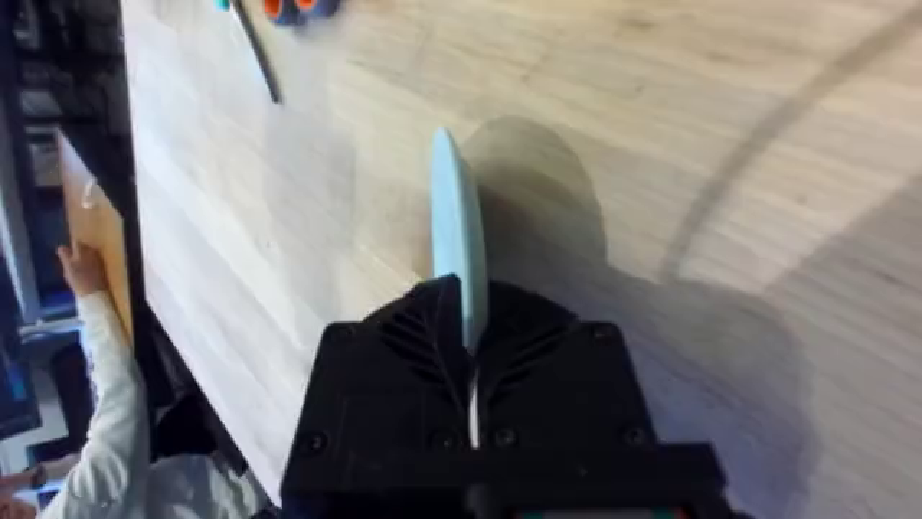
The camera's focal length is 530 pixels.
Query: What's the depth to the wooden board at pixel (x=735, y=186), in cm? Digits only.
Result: 16.5
